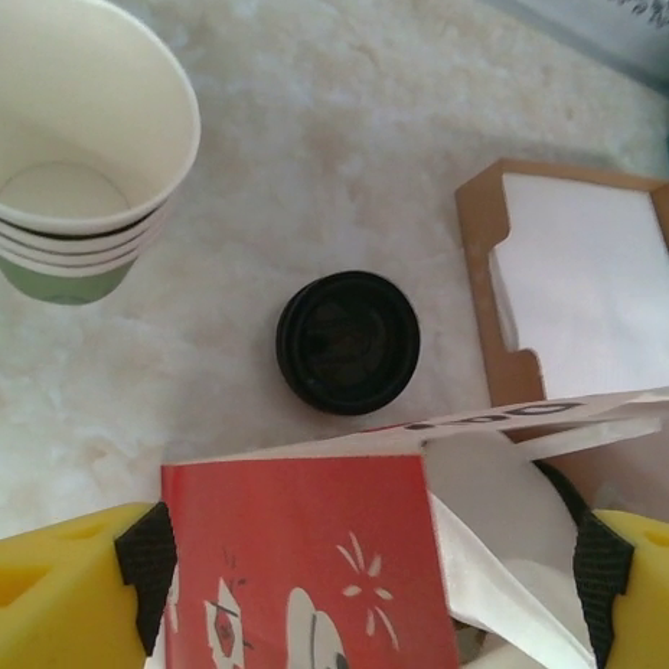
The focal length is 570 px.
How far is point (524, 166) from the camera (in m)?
0.44
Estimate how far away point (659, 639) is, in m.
0.07
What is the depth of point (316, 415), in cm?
36.7
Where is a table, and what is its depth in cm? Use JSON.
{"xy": [352, 121], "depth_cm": 43.3}
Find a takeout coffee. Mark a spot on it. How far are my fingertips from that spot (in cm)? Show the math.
Where the fingertips would meet: pixel (375, 534), depth: about 9.4 cm
Takeout coffee: pixel (346, 340), depth: about 36.4 cm
Forward = object depth - fingertip depth = 36.4 - 9.4 = 27.0 cm
Right of the fingertips: about -1.6 cm
Down from the fingertips: about -2.6 cm
Straight-line distance = sqrt(forward^2 + right^2 + down^2) = sqrt(27.0^2 + (-1.6)^2 + (-2.6)^2) = 27.2 cm
